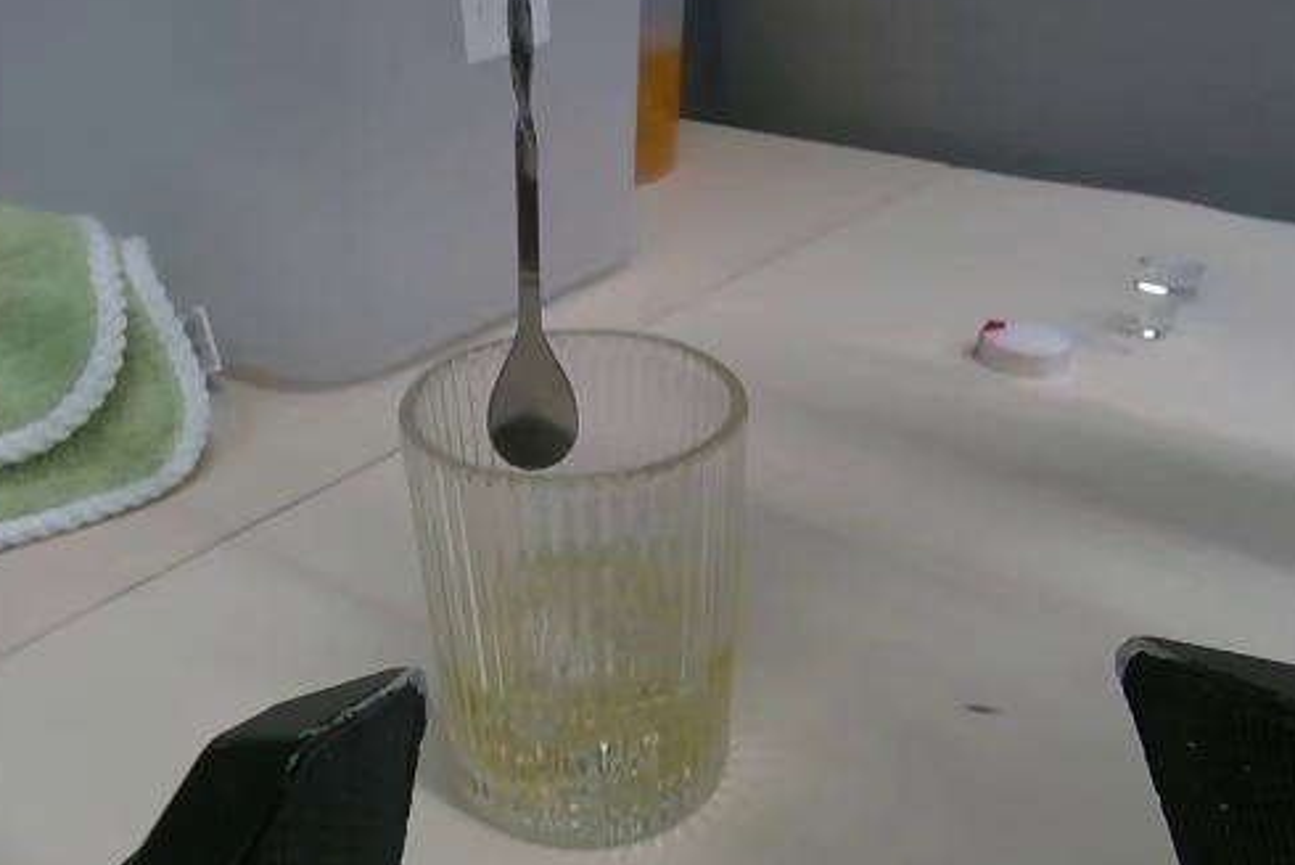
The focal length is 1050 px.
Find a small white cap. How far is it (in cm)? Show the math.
Position in the image: (1016, 347)
Opposite edges: (979, 343), (1071, 354)
Size in pixels = √((1071 − 979)² + (354 − 343)²) = 93 px
Actual size ≈ 3.7 cm
Depth = focal length × actual size ÷ size in pixels = 1050 × 3.7 ÷ 93 = 41.8 cm
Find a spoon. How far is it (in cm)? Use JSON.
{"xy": [535, 408], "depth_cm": 22.4}
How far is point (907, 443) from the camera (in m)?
0.390
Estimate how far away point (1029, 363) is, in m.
0.433
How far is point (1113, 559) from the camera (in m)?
0.328
